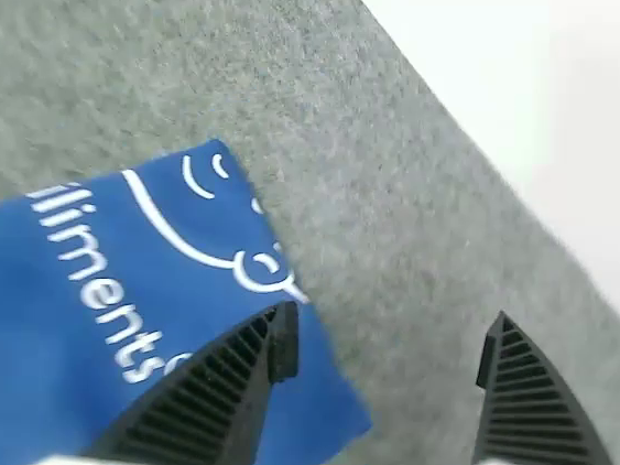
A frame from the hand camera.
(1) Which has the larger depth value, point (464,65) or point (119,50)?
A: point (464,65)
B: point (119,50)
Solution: A
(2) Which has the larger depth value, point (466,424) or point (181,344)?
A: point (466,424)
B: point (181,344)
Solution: A
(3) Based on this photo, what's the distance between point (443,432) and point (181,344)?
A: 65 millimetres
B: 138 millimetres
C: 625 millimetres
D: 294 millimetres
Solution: B
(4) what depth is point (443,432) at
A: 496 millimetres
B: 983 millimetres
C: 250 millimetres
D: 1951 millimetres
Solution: C
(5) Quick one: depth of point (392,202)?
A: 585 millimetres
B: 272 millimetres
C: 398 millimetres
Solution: B
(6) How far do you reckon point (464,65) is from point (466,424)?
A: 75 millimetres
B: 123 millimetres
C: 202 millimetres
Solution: C
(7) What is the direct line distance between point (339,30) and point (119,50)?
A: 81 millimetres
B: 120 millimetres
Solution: B
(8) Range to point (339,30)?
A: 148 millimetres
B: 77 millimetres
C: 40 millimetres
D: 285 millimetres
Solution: D
